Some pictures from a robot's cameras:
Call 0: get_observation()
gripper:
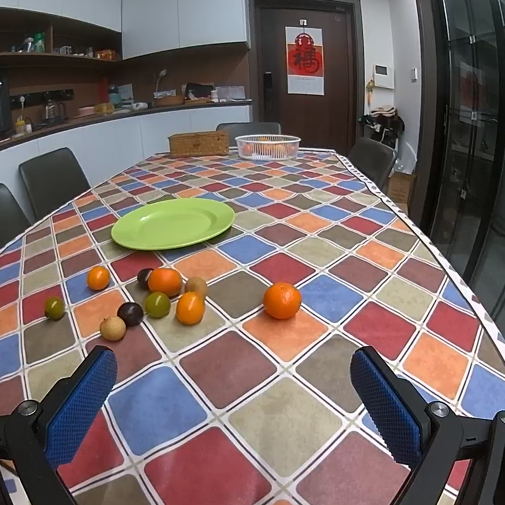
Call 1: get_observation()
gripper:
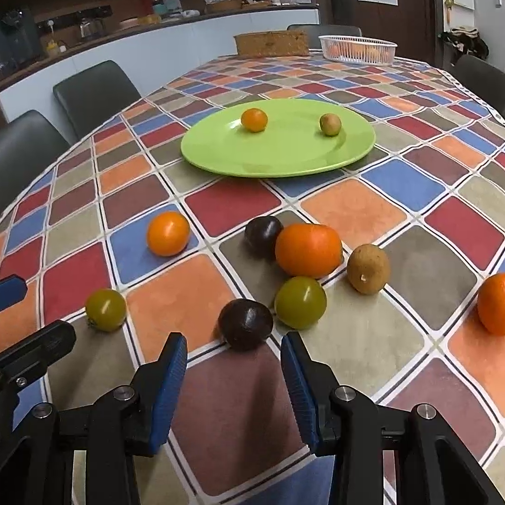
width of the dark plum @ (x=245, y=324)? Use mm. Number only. 29
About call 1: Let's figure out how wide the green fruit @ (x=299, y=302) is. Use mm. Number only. 27
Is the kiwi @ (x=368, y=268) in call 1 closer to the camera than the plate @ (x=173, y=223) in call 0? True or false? True.
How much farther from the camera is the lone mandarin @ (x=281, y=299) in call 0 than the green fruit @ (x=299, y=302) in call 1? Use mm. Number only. 134
